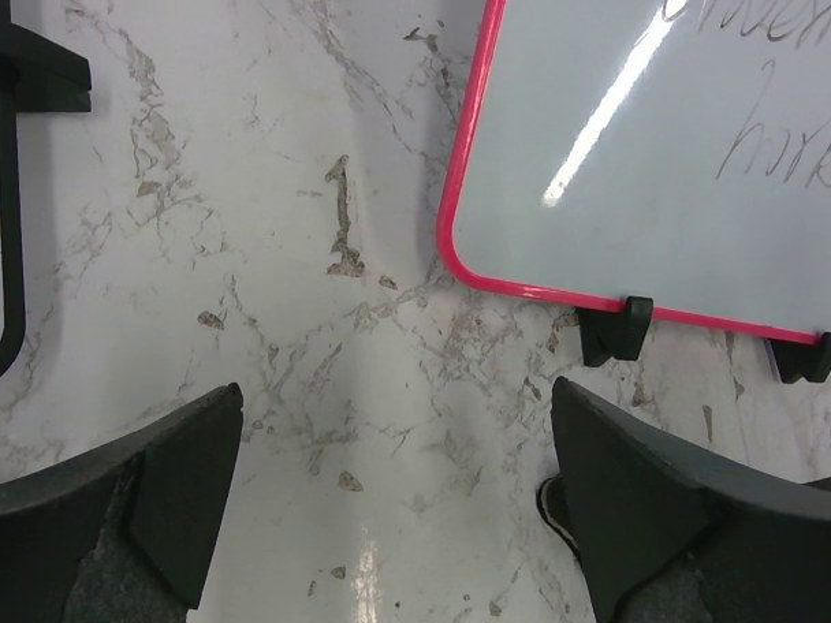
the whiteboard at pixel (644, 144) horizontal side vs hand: right
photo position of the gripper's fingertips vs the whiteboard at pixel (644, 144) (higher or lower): lower
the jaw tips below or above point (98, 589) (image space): above
